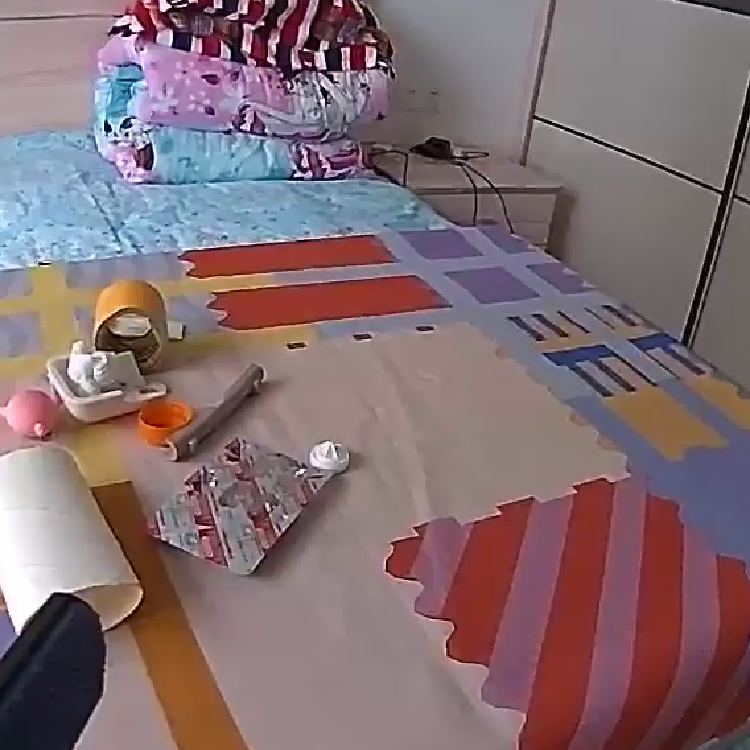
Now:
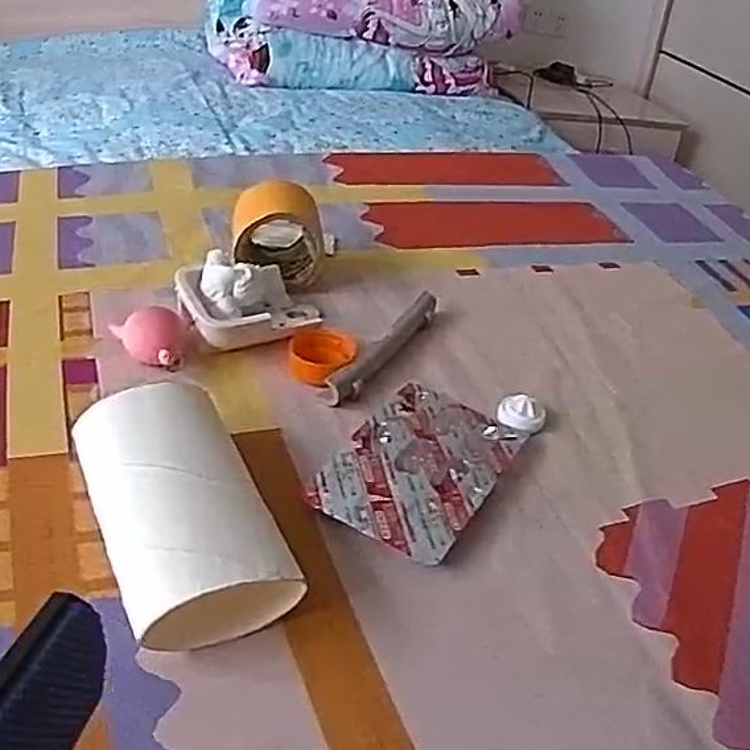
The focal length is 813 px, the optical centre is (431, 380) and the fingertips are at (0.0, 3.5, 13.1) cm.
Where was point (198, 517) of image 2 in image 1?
[62, 546]
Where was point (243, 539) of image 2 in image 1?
[95, 559]
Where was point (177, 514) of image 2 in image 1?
[46, 544]
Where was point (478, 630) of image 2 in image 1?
[283, 622]
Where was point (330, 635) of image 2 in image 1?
[165, 630]
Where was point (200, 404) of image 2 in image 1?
[65, 464]
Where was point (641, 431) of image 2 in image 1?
[436, 464]
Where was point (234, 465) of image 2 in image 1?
[91, 508]
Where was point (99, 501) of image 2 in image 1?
out of view
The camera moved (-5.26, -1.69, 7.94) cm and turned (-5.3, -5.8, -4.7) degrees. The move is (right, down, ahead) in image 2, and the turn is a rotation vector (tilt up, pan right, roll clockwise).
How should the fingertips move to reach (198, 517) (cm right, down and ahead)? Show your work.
Match in image 1: (62, 546)
Lens distortion: too large to triangulate
Depth ≈ 24.9 cm
Right of the camera ≈ -7.4 cm
Down from the camera ≈ 4.4 cm
Offset = (right, down, depth) - fingertips = (-7.4, 4.4, 24.9) - (0.0, 3.5, 13.1) = (-7.4, 0.9, 11.8) cm
If I closed now, would that point be between the fingertips? no
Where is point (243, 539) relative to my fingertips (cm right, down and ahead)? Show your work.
Match in image 1: (95, 559)
Lens distortion: too large to triangulate
Depth ≈ 24.7 cm
Right of the camera ≈ -5.9 cm
Down from the camera ≈ 5.0 cm
Offset = (right, down, depth) - fingertips = (-5.9, 5.0, 24.7) - (0.0, 3.5, 13.1) = (-5.9, 1.5, 11.6) cm
If I closed now, would that point be between the fingertips? no
